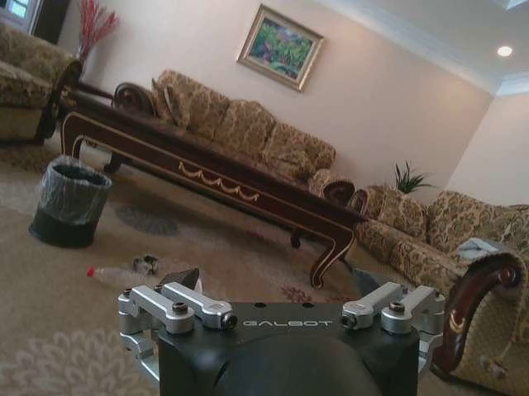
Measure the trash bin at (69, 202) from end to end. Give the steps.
Real size ≈ 34.2 cm
Edges: (55, 245), (82, 164)
Apparent size = √((82 - 55)² + (245 - 164)²) = 85 px
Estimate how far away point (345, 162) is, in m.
3.846
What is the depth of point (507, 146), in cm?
340.8
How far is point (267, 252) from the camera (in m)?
2.140
